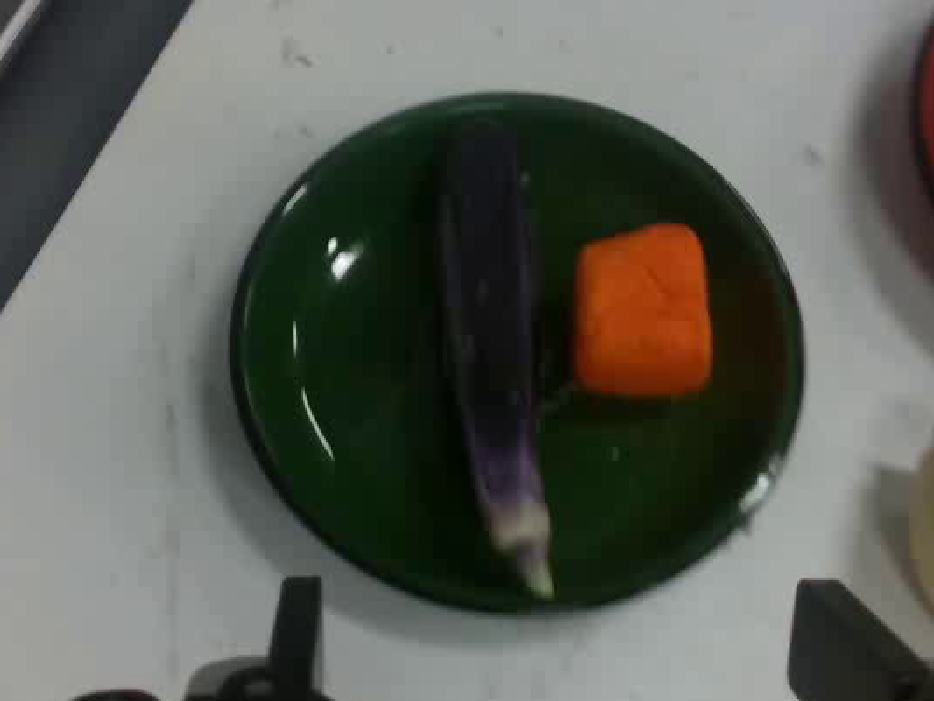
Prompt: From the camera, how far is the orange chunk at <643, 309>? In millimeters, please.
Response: The camera is 392 millimeters from the orange chunk at <643, 309>.

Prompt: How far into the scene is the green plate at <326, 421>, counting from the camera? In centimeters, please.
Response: Estimated at 42.7 centimeters.

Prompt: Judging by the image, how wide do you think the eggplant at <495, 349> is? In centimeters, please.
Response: Best guess: 3.2 centimeters.

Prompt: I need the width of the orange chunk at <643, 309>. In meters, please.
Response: Approximately 0.049 meters.

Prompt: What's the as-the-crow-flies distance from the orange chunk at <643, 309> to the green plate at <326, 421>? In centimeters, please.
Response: roughly 13.1 centimeters

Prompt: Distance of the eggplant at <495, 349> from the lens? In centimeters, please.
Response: Roughly 39.6 centimeters.

